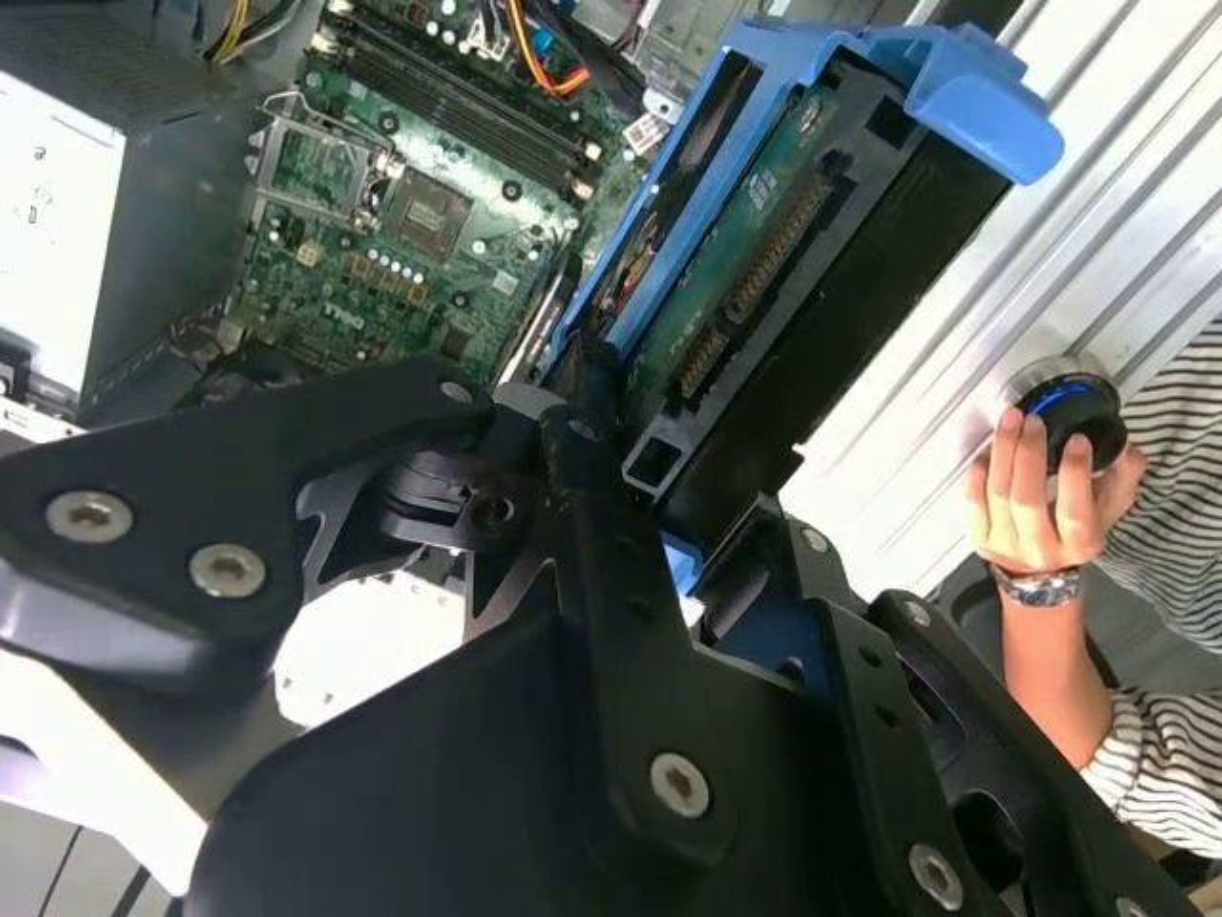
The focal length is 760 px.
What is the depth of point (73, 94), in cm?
29.2
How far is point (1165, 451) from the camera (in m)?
0.697
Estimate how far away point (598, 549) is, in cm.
8.8
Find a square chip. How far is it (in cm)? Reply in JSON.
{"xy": [430, 211], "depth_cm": 43.7}
